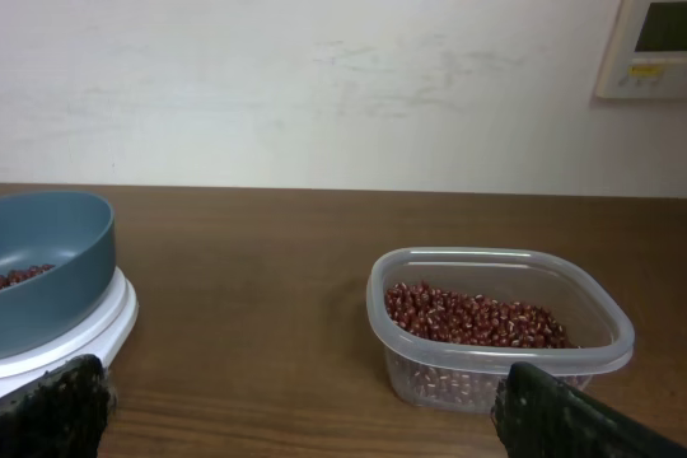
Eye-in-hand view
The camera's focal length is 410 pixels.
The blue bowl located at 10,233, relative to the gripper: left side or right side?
left
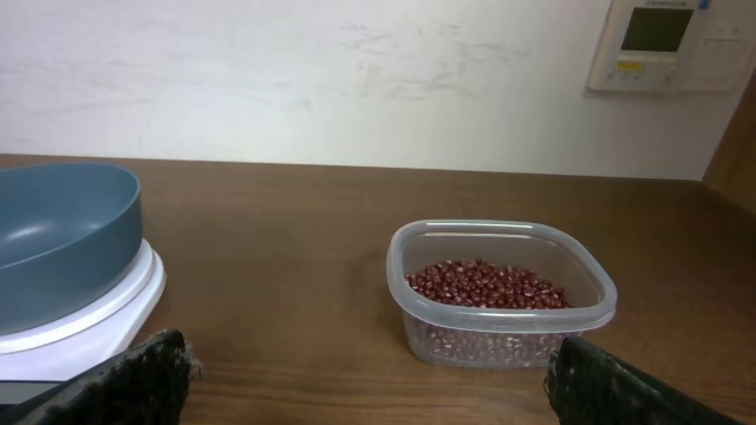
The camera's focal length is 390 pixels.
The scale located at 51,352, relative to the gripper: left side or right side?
left
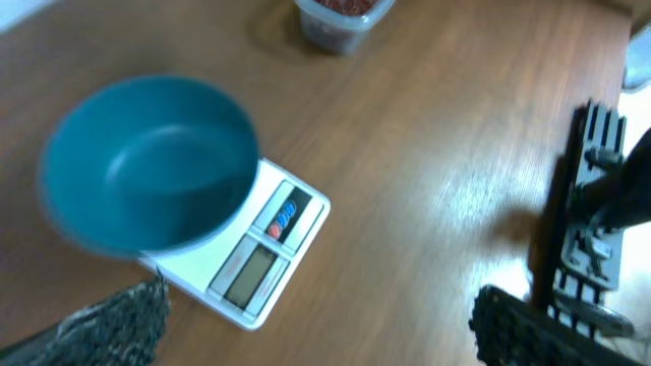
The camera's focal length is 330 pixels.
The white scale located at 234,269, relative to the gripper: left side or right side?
left
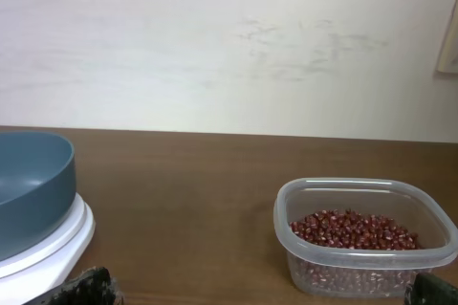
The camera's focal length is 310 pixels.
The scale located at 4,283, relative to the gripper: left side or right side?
left
